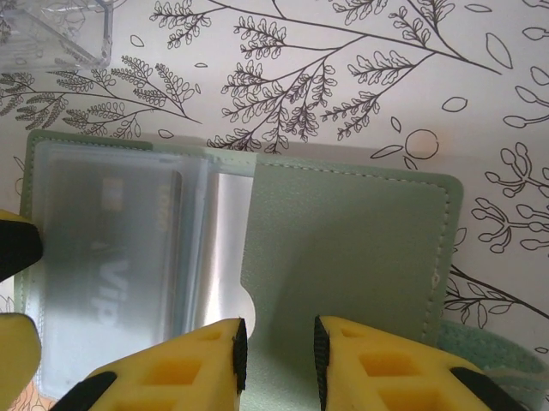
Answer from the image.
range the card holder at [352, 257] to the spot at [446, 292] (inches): 1.2
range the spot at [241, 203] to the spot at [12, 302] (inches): 4.7
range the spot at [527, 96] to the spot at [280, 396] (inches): 4.4
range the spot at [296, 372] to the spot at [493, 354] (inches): 2.2
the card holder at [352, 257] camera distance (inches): 3.8
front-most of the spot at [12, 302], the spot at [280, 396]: spot at [280, 396]
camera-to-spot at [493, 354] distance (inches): 3.7
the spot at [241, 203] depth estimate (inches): 4.5
